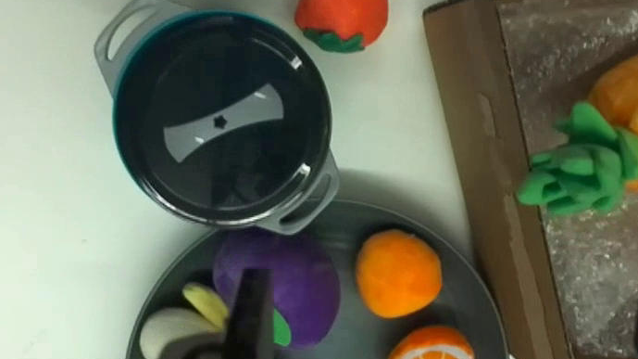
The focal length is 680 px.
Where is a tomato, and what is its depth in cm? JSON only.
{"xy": [342, 3], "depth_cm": 39.2}
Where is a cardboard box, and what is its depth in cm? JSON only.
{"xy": [481, 138], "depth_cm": 39.2}
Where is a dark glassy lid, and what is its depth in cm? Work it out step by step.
Pixel: (223, 179)
Edge pixels: (112, 120), (330, 120)
Size in pixels = 330 - 112 = 218 px
True size ≈ 11.4 cm
Depth = focal length · true size / size in pixels = 680 · 11.4 / 218 = 35.6 cm
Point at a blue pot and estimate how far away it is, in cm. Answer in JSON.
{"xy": [133, 32], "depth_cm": 35.3}
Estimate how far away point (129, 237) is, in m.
0.444
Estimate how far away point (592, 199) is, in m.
0.335
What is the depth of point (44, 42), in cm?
41.8
